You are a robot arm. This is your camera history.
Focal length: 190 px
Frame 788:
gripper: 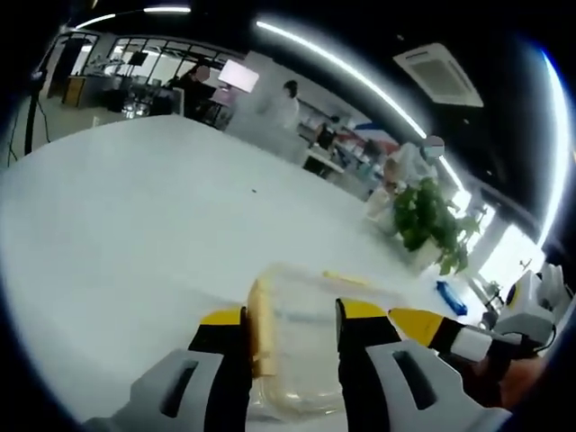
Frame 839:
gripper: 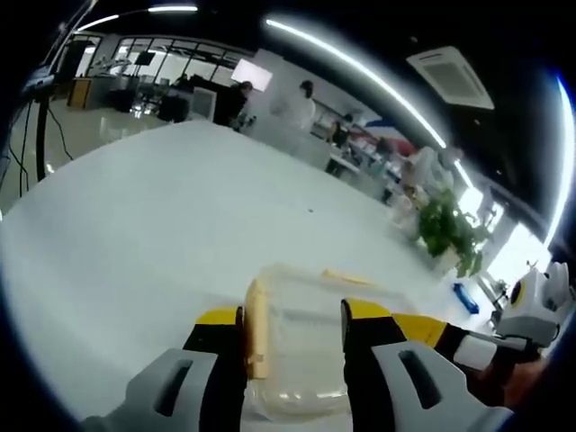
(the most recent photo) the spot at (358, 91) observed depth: 399.5 centimeters.
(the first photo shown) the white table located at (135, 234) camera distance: 15.4 centimeters.
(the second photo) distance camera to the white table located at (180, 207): 23.6 centimeters.
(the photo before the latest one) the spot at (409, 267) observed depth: 54.1 centimeters.
